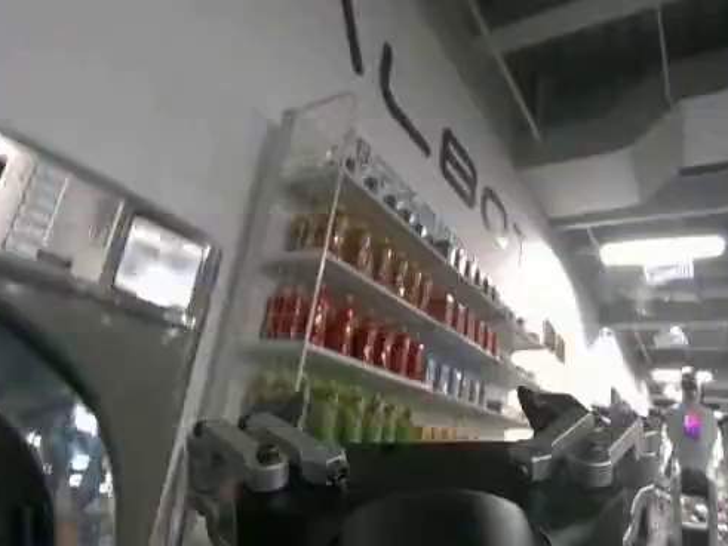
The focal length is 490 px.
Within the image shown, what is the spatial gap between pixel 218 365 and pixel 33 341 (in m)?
1.228

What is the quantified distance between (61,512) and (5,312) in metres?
0.199

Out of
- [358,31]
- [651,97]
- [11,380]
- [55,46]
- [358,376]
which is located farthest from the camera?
[651,97]

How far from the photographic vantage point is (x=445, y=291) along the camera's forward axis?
2.641m

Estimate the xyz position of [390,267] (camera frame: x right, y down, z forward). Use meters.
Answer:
(0.117, -0.021, 2.096)

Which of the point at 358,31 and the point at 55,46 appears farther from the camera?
the point at 358,31

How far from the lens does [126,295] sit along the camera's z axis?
548 millimetres

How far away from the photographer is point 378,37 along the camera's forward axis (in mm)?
2711

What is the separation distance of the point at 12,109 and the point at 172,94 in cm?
47.2

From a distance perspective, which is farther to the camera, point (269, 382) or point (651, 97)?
point (651, 97)

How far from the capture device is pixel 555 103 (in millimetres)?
4779

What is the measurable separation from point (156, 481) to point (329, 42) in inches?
86.93

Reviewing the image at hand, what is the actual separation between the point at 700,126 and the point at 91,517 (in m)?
5.132

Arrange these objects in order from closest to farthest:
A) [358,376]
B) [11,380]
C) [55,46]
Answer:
[11,380] → [55,46] → [358,376]

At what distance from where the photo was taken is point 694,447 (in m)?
2.883

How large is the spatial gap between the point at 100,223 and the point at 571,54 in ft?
15.597

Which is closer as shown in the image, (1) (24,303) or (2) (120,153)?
(1) (24,303)

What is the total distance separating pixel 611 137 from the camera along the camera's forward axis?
424.6cm

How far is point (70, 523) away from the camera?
485mm

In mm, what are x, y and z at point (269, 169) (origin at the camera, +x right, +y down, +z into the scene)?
(-358, -391, 1902)

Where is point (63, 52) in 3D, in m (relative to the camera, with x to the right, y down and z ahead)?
(-0.782, -0.573, 1.326)

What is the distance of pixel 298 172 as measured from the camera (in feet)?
5.853

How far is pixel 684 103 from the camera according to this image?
12.958 ft
